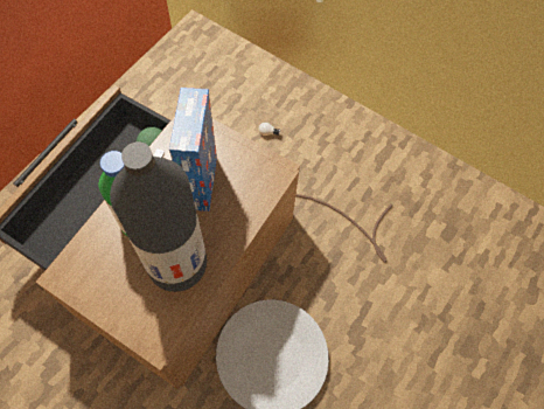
The distance from the camera to the plate near (x=272, y=358) is 95 cm.
The camera is separated from the point at (x=49, y=159) by 91 cm.
From the camera's viewpoint, the closer of the box near (x=195, y=144) and the bottle near (x=159, y=217) is the bottle.
